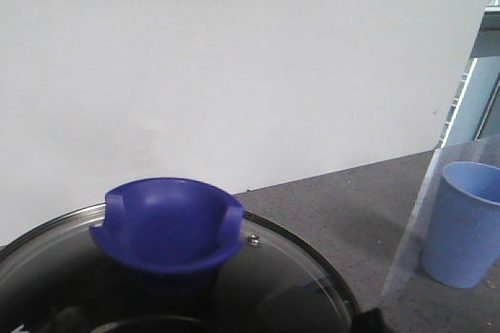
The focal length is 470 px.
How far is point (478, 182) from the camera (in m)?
0.451
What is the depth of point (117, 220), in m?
0.181
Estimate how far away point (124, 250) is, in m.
0.173
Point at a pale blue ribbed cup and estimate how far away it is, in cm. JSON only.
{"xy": [479, 214], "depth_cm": 40.1}
